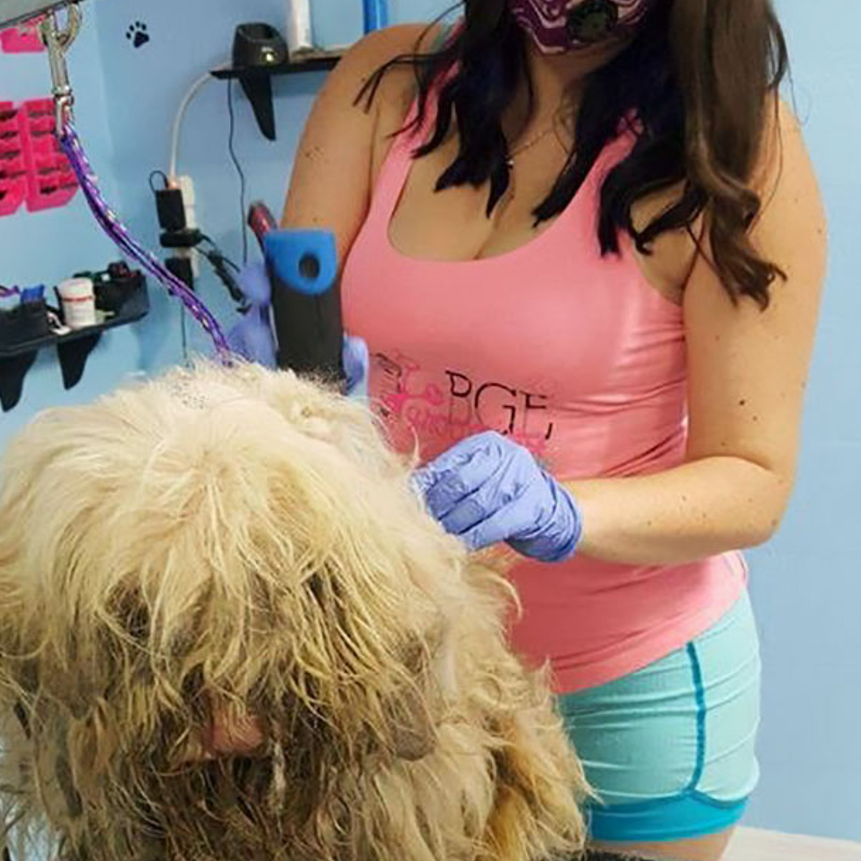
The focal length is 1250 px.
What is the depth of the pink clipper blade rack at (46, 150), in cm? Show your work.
Endpoints: (41, 98), (50, 210)
True size: about 19.8 cm
Size in pixels = sqrt((50 - 41)^2 + (210 - 98)^2) = 112 px
Distance from the camera = focal length * true size / size in pixels = 1250 * 19.8 / 112 = 221.0 cm
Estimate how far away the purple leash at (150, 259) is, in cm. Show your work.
Endpoints: (57, 130), (228, 362)
True size: about 23.5 cm
Size in pixels = sqrt((228 - 57)^2 + (362 - 130)^2) = 288 px
Distance from the camera = focal length * true size / size in pixels = 1250 * 23.5 / 288 = 102.0 cm
